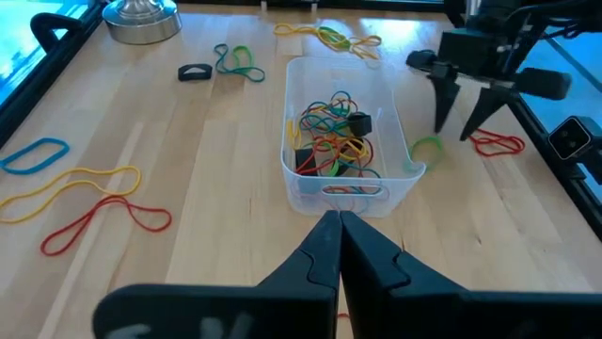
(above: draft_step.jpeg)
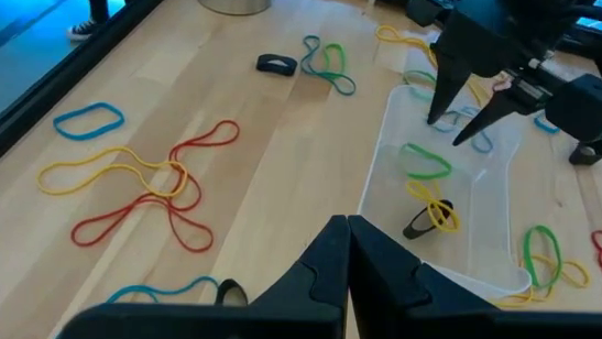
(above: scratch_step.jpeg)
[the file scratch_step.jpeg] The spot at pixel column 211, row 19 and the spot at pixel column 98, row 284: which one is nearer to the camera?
the spot at pixel column 98, row 284
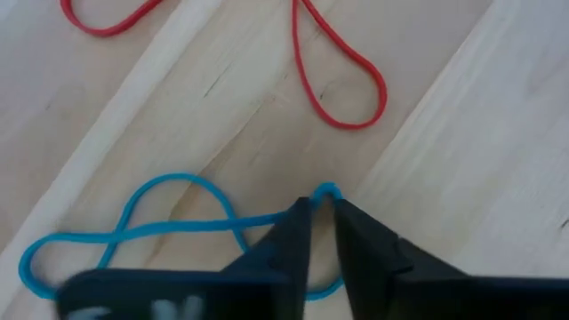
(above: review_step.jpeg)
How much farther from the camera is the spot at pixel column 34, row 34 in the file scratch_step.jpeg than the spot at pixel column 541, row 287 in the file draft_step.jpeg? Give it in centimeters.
162.6 centimeters
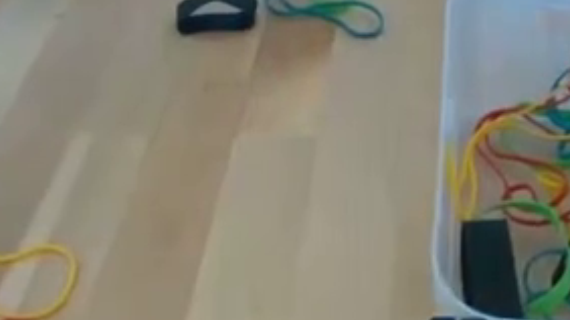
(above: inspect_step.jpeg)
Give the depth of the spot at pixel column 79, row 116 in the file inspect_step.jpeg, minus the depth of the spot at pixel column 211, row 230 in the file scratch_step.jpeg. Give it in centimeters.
7.6 centimeters
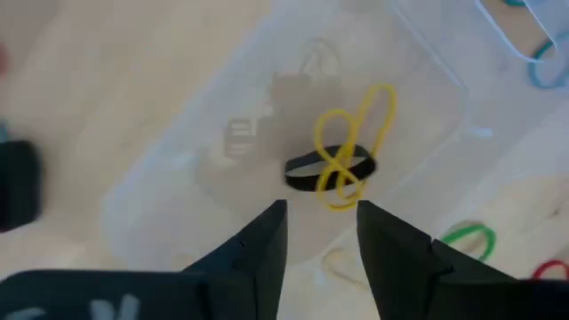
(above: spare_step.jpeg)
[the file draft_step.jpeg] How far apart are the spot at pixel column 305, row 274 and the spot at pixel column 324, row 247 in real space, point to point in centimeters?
1.4 centimeters
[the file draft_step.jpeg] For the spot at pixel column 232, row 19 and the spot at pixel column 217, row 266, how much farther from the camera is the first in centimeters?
31.8 centimeters
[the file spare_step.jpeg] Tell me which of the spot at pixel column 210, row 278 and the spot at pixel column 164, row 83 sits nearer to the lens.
the spot at pixel column 210, row 278
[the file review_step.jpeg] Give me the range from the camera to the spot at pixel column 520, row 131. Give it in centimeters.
10.1 centimeters
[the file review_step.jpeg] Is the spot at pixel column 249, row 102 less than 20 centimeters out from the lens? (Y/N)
Y
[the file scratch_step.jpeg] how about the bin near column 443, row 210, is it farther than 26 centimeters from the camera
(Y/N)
Y
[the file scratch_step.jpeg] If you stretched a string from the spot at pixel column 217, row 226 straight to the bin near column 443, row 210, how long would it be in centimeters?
22.5 centimeters
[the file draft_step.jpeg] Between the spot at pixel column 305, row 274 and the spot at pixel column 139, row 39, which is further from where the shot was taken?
the spot at pixel column 139, row 39
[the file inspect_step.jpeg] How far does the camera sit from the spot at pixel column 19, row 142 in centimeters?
40.0 centimeters
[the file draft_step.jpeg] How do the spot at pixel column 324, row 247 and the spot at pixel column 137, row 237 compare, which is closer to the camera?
the spot at pixel column 324, row 247
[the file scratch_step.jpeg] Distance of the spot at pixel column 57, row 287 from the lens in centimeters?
28.8 centimeters
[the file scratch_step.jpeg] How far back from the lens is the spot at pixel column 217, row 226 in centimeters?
34.0 centimeters
